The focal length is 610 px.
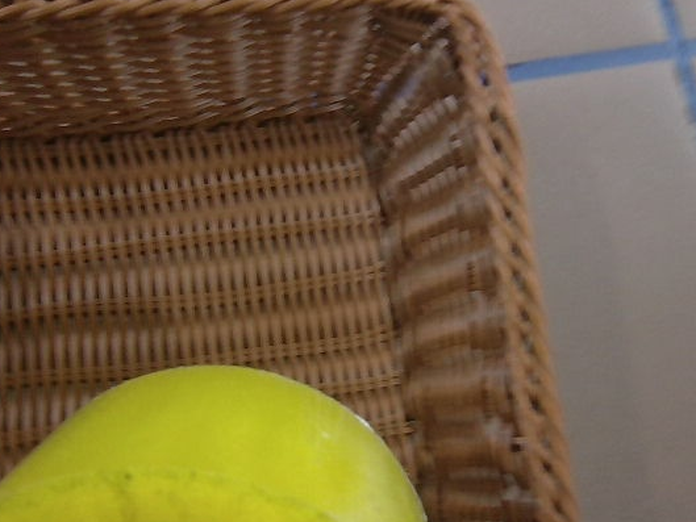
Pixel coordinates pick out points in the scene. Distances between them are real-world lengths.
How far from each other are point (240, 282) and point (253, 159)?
0.180 ft

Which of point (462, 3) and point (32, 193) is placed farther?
point (32, 193)

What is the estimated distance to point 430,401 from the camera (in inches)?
10.18

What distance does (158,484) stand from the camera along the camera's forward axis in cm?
9.9

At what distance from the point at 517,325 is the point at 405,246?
0.067 metres

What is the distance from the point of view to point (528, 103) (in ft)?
1.045

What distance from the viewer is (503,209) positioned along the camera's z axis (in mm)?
230

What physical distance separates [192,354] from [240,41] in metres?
0.127

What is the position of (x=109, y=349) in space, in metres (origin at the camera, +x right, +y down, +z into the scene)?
(-0.097, 0.036, 0.251)

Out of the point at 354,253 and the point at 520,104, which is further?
the point at 520,104

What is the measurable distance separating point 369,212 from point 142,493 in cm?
19.4

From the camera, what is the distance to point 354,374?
0.270 meters

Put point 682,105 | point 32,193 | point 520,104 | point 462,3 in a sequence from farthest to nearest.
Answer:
point 682,105 → point 520,104 → point 32,193 → point 462,3

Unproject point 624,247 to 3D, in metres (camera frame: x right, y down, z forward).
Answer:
(0.146, -0.007, 0.320)

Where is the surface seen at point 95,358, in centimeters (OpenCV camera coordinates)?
(-10.2, 3.9, 24.9)

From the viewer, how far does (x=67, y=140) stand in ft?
0.853

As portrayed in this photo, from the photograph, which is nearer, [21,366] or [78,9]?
[78,9]

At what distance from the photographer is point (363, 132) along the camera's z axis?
28.3 centimetres

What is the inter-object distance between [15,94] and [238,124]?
0.286 feet

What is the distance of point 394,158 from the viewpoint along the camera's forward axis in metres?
0.274

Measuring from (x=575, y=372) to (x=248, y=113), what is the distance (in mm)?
202

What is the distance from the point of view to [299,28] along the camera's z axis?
23.2 cm

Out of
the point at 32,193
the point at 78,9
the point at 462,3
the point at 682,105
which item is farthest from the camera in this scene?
the point at 682,105
